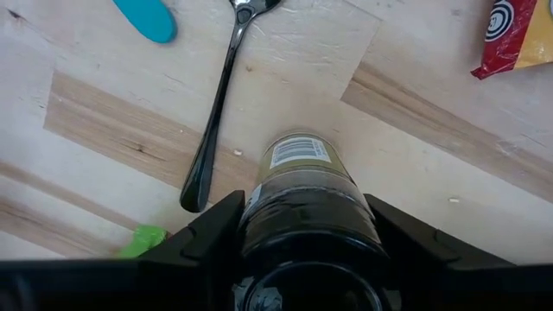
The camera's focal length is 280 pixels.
Prompt: How far to the side of the end effector does the spoon lie (cm)? Number only. Use signs: + is right.
Response: -2.7

Prompt: Is the arm lined up on the white label @ 300,148, give or take 2.9 centimetres? Return a boolean.
Response: True

Prompt: How far ahead of your fingertips is the white label @ 300,148, counting only the way the gripper faces (cm)? Number only.
Response: 1.8

Prompt: How far forward along the tool axis does the spoon sit relative to the gripper's fingertips (cm)? Number only.
Response: 6.0

Prompt: How far up or down in the gripper frame must the TCP shift to be aligned with the spoon (cm)? Number only. Positive means down.
Response: -7.3

